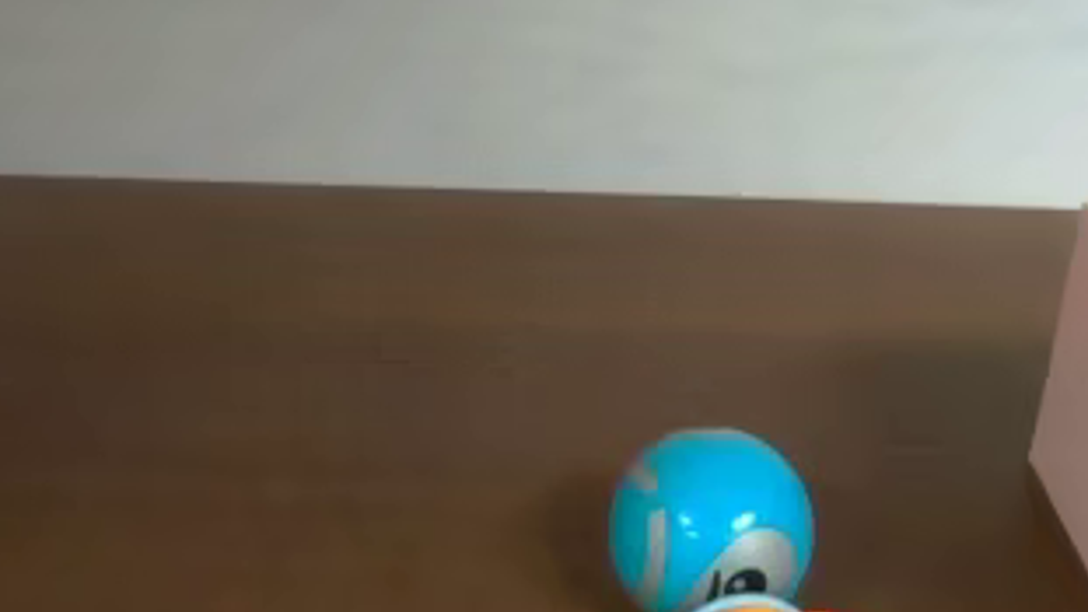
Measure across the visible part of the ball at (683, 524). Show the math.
Physical size ≈ 5.8 cm
Endpoints: (608, 540), (807, 499)
Apparent size = √((807 - 608)² + (540 - 499)²) = 203 px
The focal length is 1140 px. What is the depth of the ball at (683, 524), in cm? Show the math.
Depth = focal length · physical size / apparent size = 1140 · 5.8 / 203 = 32.6 cm
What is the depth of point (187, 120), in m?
0.636
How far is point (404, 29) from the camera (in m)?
0.601
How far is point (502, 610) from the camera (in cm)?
35.1
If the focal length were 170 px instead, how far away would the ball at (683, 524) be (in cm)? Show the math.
Depth = focal length · physical size / apparent size = 170 · 5.8 / 203 = 4.9 cm
